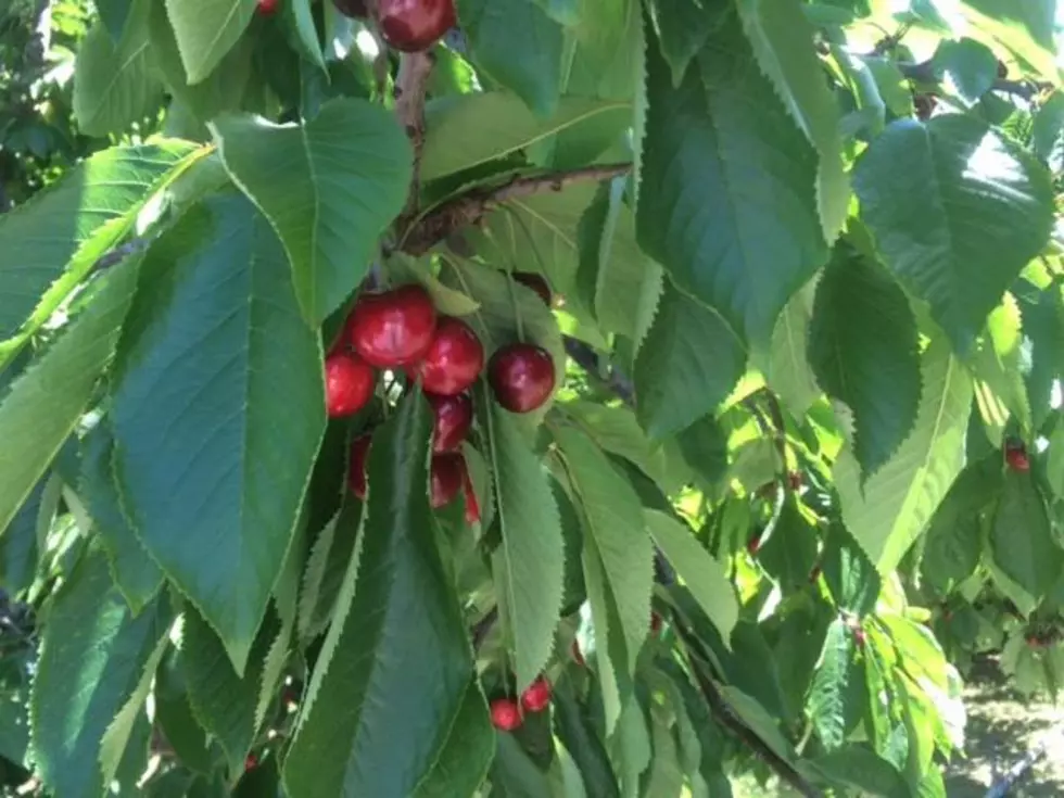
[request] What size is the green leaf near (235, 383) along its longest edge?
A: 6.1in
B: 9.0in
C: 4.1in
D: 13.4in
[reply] C
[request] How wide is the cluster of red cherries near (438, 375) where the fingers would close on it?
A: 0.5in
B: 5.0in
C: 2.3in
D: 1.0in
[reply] C
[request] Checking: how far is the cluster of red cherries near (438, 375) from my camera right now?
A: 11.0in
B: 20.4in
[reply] B
